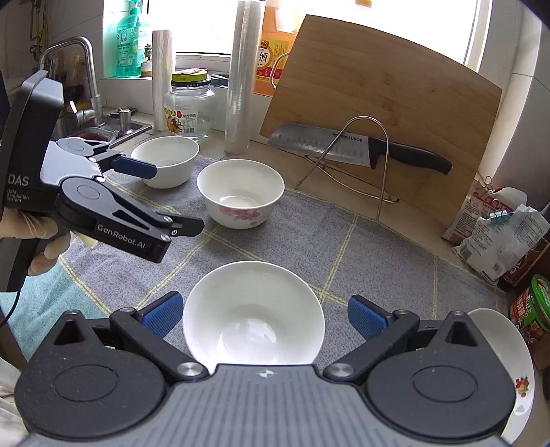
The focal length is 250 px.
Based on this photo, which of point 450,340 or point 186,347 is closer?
point 450,340

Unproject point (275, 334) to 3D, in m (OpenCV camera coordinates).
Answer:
(0.009, 0.089, 0.218)

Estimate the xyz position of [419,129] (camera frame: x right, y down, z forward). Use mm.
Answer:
(227, -156, 305)

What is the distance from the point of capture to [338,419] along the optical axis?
0.120 feet

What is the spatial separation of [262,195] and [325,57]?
10.18 inches

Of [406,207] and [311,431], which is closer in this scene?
[311,431]

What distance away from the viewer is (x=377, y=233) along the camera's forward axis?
363 millimetres

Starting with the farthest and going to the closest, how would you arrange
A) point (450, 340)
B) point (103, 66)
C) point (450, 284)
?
1. point (103, 66)
2. point (450, 284)
3. point (450, 340)

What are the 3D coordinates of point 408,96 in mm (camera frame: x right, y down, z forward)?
(214, -208, 298)

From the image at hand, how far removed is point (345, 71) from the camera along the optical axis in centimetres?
33.1

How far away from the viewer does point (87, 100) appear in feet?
2.271

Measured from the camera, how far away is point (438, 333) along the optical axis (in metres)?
0.066

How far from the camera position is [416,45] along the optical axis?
0.262m

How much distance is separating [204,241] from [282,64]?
0.362 meters

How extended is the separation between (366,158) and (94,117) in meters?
0.703

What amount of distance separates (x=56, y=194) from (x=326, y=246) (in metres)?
0.302

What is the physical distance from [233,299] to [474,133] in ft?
1.311

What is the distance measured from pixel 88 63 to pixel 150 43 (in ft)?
0.649

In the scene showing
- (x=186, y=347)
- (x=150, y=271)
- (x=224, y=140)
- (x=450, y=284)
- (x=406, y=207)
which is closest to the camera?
(x=186, y=347)

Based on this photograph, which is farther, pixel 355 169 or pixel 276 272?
pixel 355 169

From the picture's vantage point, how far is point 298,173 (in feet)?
1.497

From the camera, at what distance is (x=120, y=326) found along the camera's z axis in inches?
2.88

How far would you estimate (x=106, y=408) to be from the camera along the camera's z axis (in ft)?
0.110
